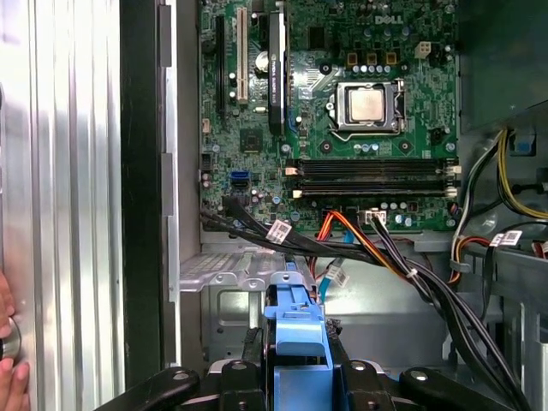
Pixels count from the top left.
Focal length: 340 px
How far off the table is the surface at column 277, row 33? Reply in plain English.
It's 8.5cm up.

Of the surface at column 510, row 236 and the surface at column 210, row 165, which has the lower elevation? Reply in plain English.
The surface at column 210, row 165 is lower.

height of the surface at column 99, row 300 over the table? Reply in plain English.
Its height is 0.0cm.

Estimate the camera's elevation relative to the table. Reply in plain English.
The camera is at 34.1cm.

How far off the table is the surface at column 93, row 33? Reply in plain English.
Its height is 0.0cm.

